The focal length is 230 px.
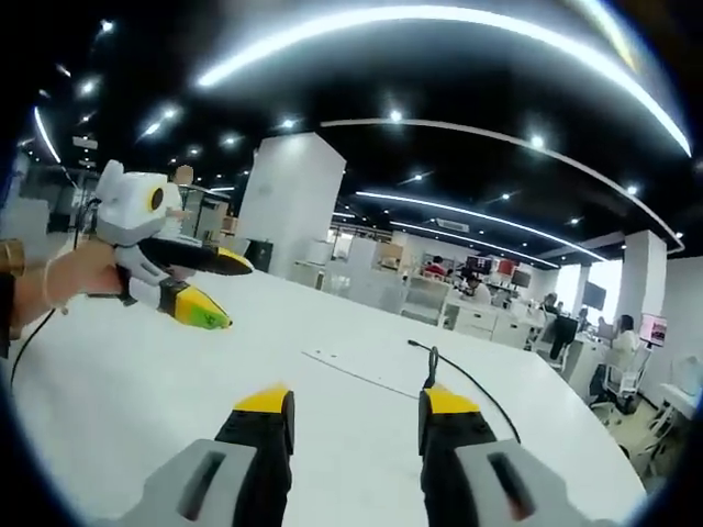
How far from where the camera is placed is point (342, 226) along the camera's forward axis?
524.5 cm

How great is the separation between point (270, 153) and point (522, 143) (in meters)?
3.26

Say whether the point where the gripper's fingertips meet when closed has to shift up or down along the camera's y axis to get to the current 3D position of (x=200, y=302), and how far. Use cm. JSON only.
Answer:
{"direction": "up", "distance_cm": 3.6}

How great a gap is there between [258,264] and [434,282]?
197.1cm

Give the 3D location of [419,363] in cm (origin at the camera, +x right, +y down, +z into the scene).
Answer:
(15.2, 20.4, 50.8)

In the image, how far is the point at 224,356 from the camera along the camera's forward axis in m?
0.34

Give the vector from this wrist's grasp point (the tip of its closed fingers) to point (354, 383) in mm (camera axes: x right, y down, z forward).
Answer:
(-12, 128, 245)

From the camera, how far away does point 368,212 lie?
5.09m

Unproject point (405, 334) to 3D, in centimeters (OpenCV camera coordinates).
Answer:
(16.8, 18.5, 73.2)

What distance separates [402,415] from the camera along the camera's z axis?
300mm

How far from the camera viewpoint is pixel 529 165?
2.31 metres

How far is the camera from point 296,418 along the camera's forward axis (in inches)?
9.77

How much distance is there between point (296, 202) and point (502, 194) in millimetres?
3626

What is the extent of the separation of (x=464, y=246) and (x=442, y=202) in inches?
45.16

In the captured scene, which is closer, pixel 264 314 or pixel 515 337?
pixel 264 314

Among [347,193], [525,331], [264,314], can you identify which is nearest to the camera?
[264,314]

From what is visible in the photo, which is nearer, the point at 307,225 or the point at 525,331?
the point at 525,331

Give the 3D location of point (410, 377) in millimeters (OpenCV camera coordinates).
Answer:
(114, 203, 434)

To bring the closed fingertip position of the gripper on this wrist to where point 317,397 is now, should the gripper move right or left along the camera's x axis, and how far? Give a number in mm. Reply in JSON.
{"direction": "left", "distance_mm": 65}

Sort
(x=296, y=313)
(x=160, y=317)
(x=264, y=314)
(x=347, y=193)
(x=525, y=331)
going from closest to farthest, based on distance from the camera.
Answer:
(x=160, y=317) < (x=264, y=314) < (x=296, y=313) < (x=525, y=331) < (x=347, y=193)

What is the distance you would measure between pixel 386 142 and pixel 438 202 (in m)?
2.04

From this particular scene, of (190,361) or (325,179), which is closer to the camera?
(190,361)

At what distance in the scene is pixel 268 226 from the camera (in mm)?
2856

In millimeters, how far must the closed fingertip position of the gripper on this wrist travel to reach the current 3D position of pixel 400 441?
197

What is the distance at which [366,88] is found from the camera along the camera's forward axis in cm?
196.8

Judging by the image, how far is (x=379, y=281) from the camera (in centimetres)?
123.3

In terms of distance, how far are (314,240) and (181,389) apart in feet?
8.72
